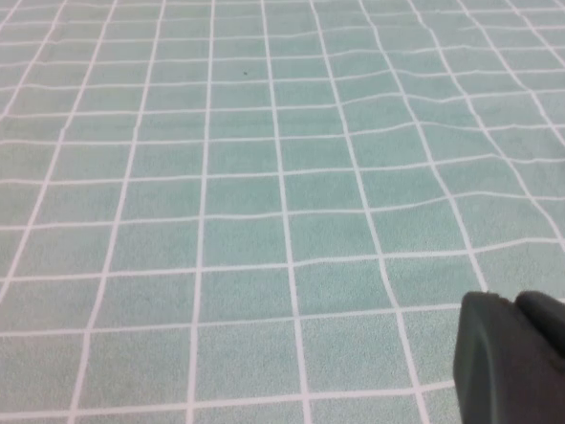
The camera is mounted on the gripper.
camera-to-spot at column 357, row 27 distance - 0.470 meters
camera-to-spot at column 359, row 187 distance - 0.320 meters
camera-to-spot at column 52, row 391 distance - 0.235 meters
